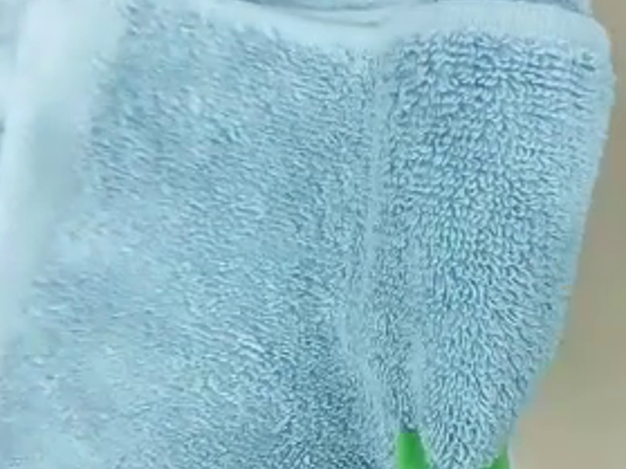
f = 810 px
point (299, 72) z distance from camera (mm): 193
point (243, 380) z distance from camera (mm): 198
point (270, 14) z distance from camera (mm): 199
